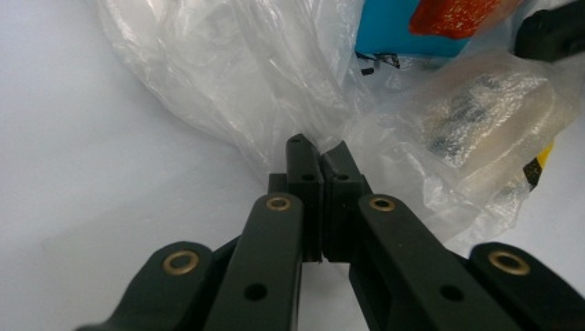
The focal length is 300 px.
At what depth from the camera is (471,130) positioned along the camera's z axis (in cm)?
11.8

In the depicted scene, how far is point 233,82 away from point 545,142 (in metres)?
0.121

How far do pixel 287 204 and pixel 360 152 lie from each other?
0.050 m

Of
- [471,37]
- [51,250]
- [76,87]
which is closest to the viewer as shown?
[51,250]

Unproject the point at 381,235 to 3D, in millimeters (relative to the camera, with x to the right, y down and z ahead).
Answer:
(19, 15, 64)

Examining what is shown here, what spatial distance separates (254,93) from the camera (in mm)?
110

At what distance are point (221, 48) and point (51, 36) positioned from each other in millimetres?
72

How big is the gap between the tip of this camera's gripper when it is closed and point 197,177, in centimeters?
4.5

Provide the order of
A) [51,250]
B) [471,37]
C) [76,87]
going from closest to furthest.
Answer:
[51,250], [76,87], [471,37]

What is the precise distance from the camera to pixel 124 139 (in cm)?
11.2

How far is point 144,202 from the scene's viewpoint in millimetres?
104

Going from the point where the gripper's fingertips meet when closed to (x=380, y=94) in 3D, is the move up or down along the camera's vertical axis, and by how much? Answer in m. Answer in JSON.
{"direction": "up", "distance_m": 0.035}

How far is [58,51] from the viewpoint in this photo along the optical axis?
0.119m

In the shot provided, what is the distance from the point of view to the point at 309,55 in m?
0.108

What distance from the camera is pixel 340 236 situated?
0.266 feet

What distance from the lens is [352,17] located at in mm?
116

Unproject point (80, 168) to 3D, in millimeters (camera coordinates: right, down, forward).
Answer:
(-74, 1, 104)

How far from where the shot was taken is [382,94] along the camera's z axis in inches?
5.52

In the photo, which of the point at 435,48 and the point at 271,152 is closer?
the point at 271,152

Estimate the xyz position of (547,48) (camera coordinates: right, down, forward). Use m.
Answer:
(0.132, -0.061, 0.155)

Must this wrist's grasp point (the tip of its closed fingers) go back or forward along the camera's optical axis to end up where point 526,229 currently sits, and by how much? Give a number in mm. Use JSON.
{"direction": "forward", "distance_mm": 26}

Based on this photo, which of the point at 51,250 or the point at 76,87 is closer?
the point at 51,250

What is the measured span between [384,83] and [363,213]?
0.094m

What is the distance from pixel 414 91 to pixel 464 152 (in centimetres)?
4.3

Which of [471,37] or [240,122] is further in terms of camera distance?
[471,37]

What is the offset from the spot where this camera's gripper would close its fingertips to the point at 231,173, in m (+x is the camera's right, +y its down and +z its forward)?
(-0.033, 0.001, 0.002)

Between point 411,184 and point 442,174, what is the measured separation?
0.039ft
